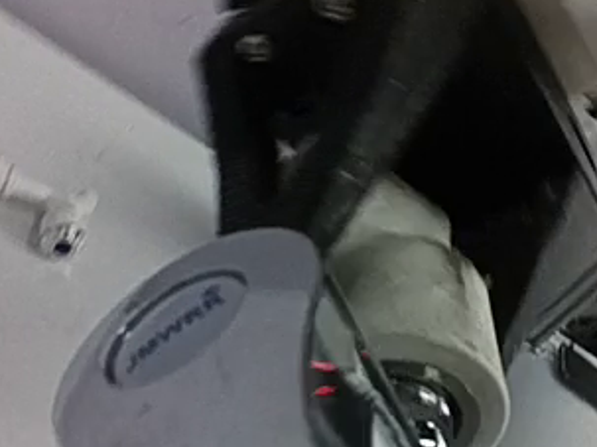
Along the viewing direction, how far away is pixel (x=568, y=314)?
Approximately 848 millimetres.

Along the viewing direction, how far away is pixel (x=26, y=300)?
Approximately 521 millimetres.

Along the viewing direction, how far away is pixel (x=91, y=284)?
Approximately 570 millimetres.

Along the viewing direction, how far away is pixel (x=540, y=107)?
Approximately 155 millimetres.

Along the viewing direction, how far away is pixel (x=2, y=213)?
Approximately 576 millimetres.

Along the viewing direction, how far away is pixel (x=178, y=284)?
Approximately 108 millimetres.

